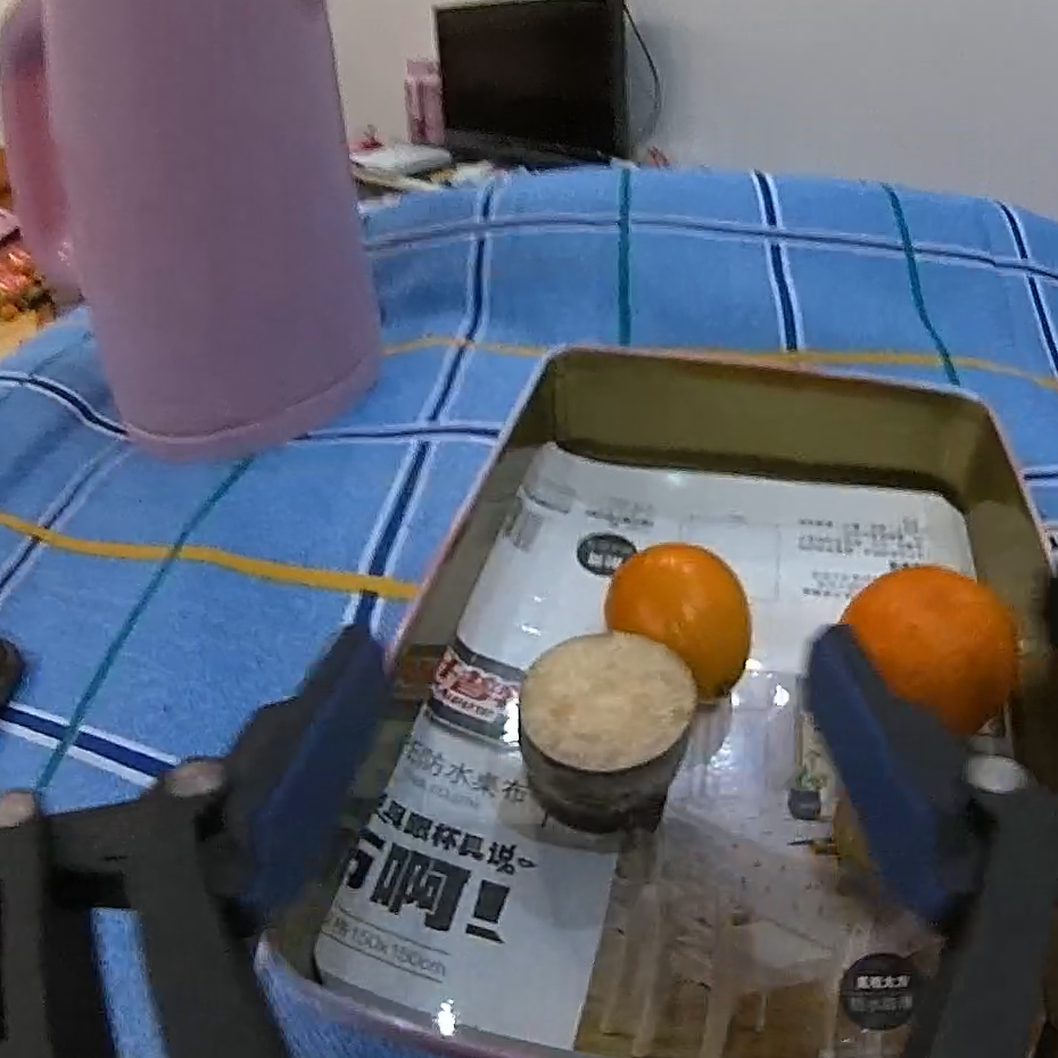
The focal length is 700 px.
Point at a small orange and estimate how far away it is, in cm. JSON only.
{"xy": [680, 614], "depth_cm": 15.7}
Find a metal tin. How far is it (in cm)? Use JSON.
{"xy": [760, 371], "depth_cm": 22.0}
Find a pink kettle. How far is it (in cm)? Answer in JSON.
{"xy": [203, 178], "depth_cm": 20.8}
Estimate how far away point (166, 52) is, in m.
0.177
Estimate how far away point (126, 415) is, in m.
0.261
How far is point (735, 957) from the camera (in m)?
0.116
